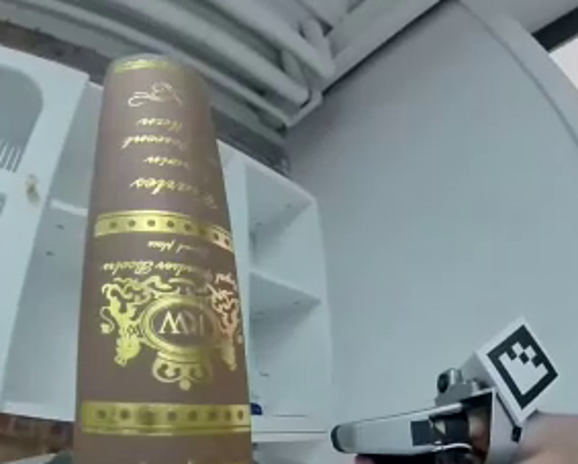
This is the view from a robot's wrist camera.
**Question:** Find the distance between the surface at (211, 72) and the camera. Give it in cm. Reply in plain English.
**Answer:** The depth of the surface at (211, 72) is 124.1 cm.

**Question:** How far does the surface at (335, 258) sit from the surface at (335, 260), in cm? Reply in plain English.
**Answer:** The straight-line distance between the surface at (335, 260) and the surface at (335, 258) is 0.8 cm.

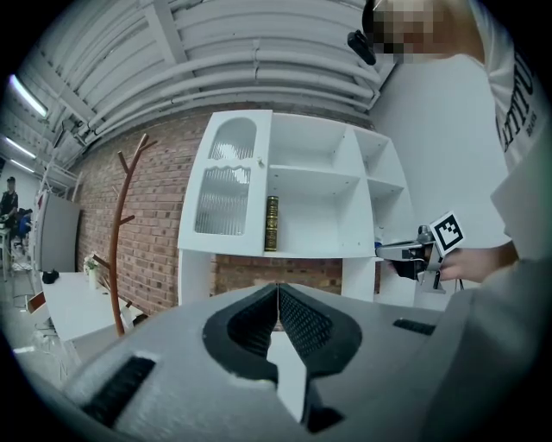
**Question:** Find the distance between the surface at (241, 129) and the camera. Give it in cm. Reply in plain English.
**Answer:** The depth of the surface at (241, 129) is 48.7 cm.

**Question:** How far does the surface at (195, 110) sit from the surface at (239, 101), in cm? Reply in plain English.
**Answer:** The straight-line distance between the surface at (239, 101) and the surface at (195, 110) is 44.4 cm.

